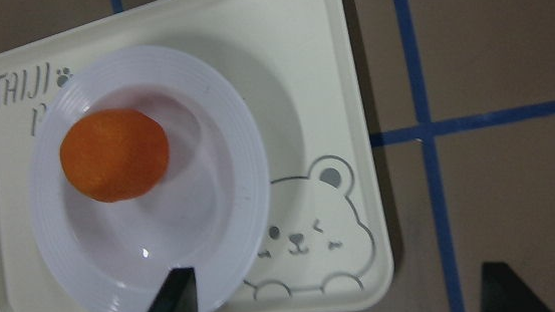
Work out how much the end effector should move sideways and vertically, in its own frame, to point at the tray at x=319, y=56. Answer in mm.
You'd move 1 mm to the right and 73 mm up.
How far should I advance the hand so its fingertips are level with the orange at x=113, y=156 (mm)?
Roughly 175 mm ahead of the tips.
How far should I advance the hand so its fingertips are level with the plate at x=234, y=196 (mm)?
Roughly 198 mm ahead of the tips.
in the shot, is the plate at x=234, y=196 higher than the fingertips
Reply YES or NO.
YES.
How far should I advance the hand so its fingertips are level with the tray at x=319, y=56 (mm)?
Roughly 203 mm ahead of the tips.
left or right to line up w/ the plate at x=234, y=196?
Left, as far as I can tell.
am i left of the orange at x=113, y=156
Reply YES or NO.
NO
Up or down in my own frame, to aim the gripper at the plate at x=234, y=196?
You'd move down.
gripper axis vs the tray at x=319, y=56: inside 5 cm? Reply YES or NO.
NO
